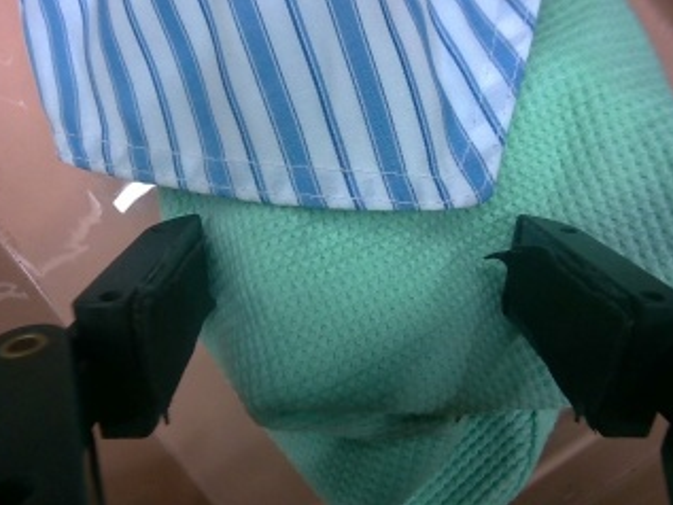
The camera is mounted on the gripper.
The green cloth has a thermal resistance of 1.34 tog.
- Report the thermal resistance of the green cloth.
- The green cloth has a thermal resistance of 1.34 tog.
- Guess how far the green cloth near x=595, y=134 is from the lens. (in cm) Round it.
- about 9 centimetres
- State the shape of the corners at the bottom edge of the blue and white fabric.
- The corners at its bottom edge are slightly rounded.
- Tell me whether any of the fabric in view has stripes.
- Yes, one piece of fabric has stripes.
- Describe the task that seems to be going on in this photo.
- The gripper seems to be handling or picking up cloths from a shiny surface.
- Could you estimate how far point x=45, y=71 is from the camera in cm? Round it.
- about 10 centimetres
